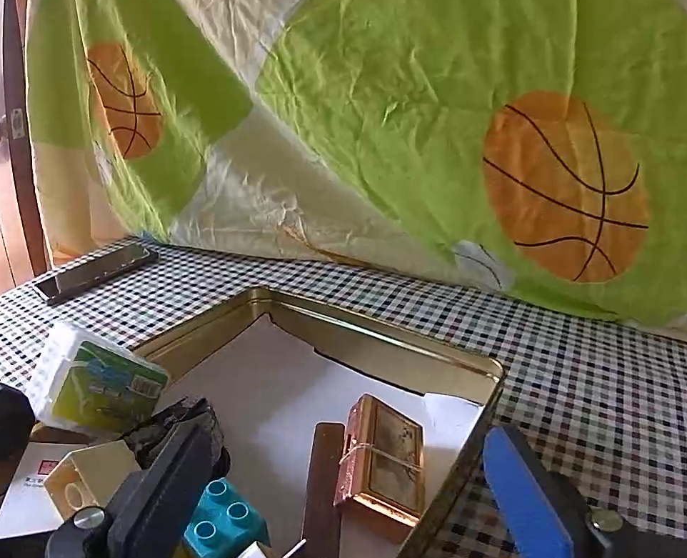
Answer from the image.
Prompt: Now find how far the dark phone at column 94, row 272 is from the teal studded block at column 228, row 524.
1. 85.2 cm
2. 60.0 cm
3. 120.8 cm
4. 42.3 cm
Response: 4

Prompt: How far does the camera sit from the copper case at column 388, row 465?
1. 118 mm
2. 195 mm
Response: 2

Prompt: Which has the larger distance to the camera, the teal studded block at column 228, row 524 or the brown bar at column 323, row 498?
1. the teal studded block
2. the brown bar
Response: 2

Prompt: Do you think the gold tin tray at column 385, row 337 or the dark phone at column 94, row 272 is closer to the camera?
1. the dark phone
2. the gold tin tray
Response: 2

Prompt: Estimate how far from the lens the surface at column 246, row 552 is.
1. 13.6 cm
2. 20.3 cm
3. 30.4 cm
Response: 1

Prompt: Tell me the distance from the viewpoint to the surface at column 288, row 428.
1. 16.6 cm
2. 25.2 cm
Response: 2

